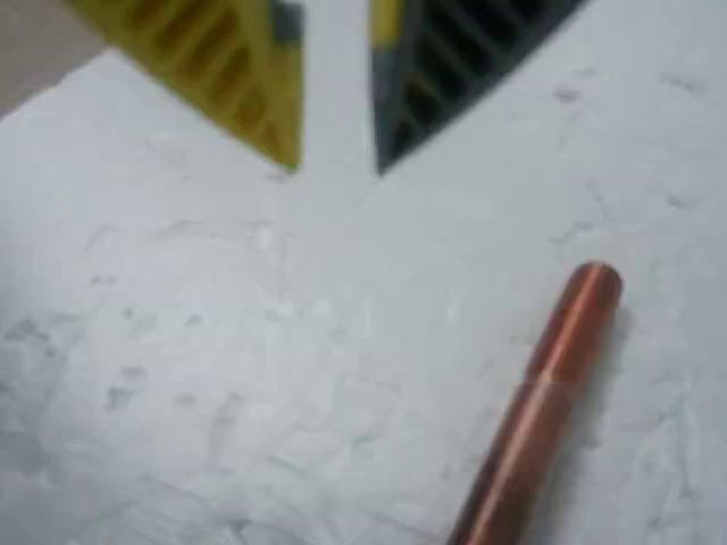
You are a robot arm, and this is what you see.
- How far away does point [723, 158] sit from the point where this was shot (cm)?
= 18.8
